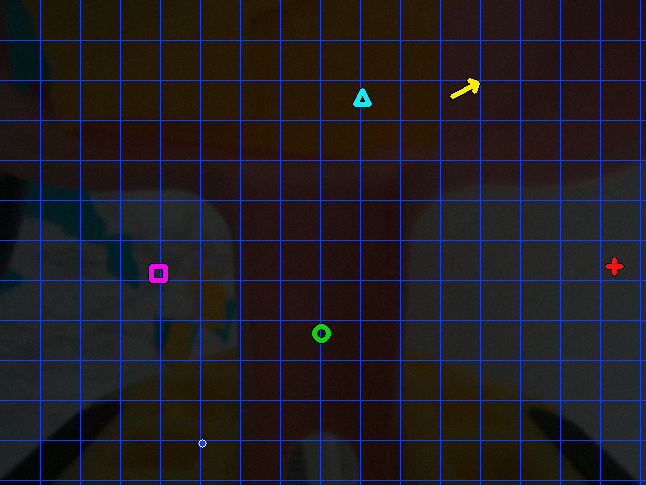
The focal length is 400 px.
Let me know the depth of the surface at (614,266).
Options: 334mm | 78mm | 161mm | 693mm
693mm
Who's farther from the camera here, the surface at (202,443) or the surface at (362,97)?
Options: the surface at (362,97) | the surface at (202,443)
the surface at (362,97)
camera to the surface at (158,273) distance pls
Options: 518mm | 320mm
518mm
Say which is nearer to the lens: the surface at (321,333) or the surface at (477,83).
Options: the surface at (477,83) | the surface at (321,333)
the surface at (321,333)
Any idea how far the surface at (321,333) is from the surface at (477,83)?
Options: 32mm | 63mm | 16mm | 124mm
63mm
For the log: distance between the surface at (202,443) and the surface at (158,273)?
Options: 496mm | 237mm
496mm
